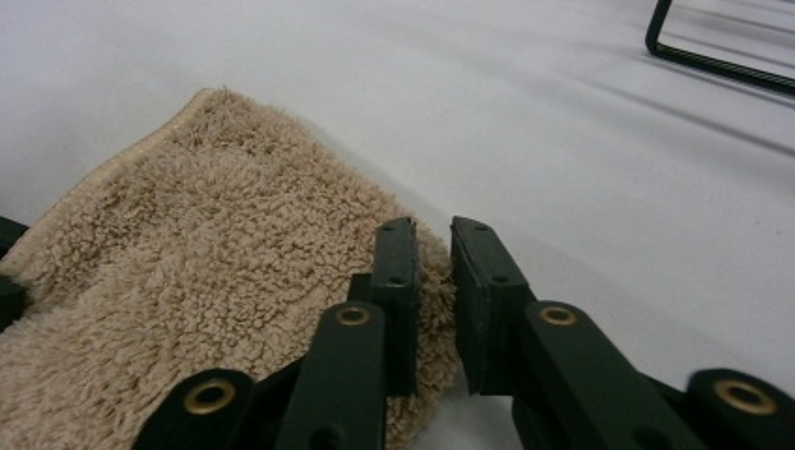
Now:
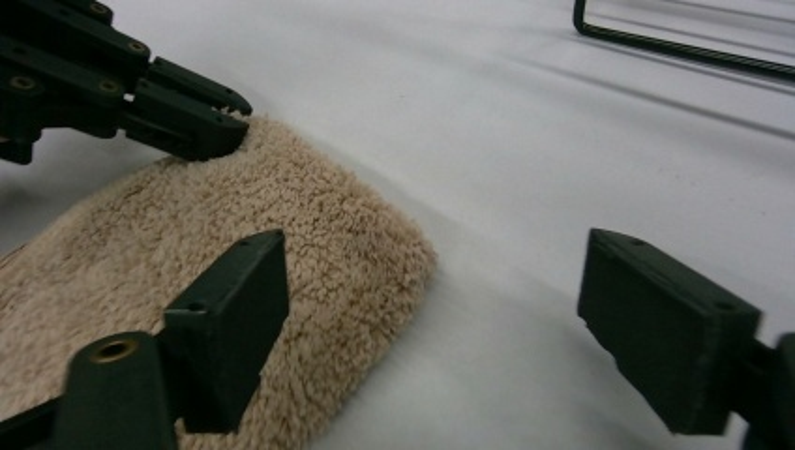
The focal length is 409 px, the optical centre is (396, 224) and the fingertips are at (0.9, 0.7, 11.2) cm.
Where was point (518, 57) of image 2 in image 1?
[580, 76]
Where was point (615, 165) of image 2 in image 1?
[700, 213]
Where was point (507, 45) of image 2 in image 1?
[567, 62]
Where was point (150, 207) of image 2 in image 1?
[144, 223]
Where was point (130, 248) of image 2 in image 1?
[122, 269]
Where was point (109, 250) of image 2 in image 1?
[100, 273]
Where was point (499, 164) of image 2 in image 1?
[560, 199]
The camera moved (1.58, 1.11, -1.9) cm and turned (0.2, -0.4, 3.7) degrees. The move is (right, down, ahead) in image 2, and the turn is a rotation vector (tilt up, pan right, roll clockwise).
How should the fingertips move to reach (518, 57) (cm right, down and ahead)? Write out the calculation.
Same point in image 1: (580, 76)
Lens distortion: small
Without the rotation = (580, 76) rotated by (-0.2, 0.4, -3.7) degrees = (573, 65)
Shift in x = 573 - 518 = 55 px
Pixels from centre = 573 - 396 = 177 px
Depth = (focal length * move right - pixels from centre * move ahead) / shift = (409 * 1.58 - 177 * (-1.9)) / 55 = (646.22 - (-336.3)) / 55 = 982.52 / 55 = 17.9 cm
Right of the camera = (x - centre x) * depth / focal length = (518 - 396) * 17.9 / 409 = 5.3 cm
Down from the camera = (y - centre y) * depth / focal length = (57 - 224) * 17.9 / 409 = -7.3 cm
From the fingertips = (right, down, depth) - fingertips = (5.3, -7.3, 17.9) - (0.9, 0.7, 11.2) = (4.4, -8.0, 6.7) cm
Between the fingers? no
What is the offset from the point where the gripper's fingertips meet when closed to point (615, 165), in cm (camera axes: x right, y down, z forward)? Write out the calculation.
Same point in image 1: (700, 213)
Lens distortion: small
Without the rotation = (700, 213) rotated by (-0.2, 0.4, -3.7) degrees = (703, 195)
Shift in x = 703 - 615 = 88 px
Pixels from centre = 703 - 396 = 307 px
Depth = (focal length * move right - pixels from centre * move ahead) / shift = (409 * 1.58 - 307 * (-1.9)) / 88 = (646.22 - (-583.3)) / 88 = 1229.52 / 88 = 14.0 cm
Right of the camera = (x - centre x) * depth / focal length = (615 - 396) * 14.0 / 409 = 7.5 cm
Down from the camera = (y - centre y) * depth / focal length = (165 - 224) * 14.0 / 409 = -2.0 cm
From the fingertips = (right, down, depth) - fingertips = (7.5, -2.0, 14.0) - (0.9, 0.7, 11.2) = (6.6, -2.7, 2.8) cm
Between the fingers? no
